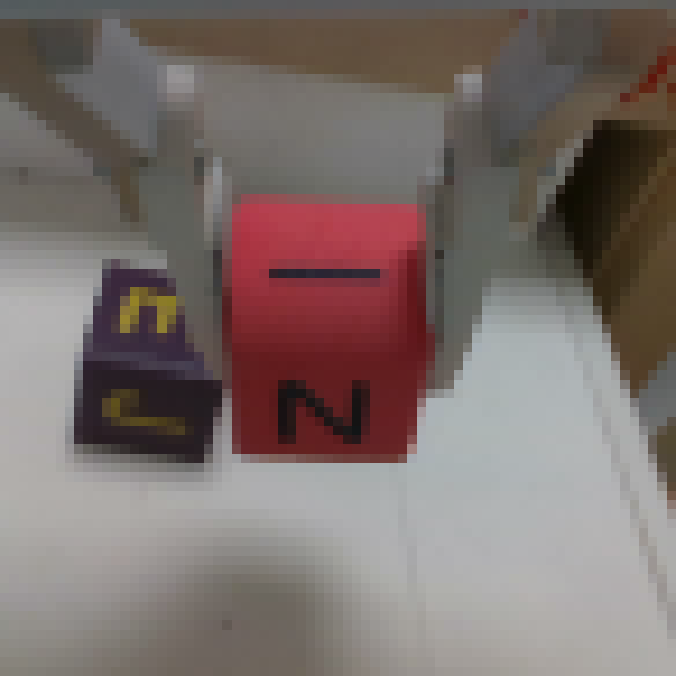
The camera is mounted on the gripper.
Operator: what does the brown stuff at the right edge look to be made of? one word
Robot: cardboard
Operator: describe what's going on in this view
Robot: The gripper has a red block with black markings between its fingers. A dark purple block with yellow markings sits to the left on a white surface, and there's brown material in the background and along the right side.
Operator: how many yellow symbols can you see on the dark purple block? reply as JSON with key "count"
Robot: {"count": 2}
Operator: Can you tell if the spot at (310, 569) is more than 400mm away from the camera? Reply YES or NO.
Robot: NO
